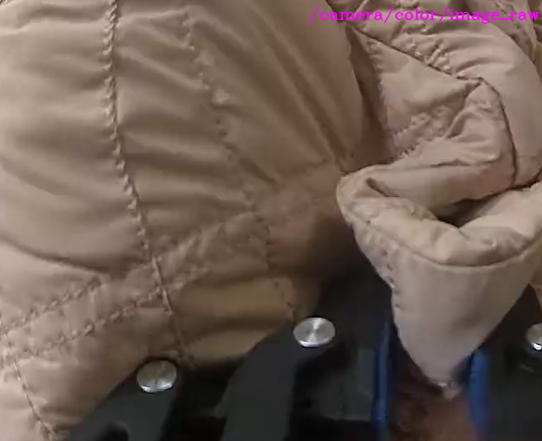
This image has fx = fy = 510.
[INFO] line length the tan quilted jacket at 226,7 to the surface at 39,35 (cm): 3.7
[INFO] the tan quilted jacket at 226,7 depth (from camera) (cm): 9.0
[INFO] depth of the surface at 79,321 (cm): 8.3
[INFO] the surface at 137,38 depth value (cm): 8.4
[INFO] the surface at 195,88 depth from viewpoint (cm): 8.8
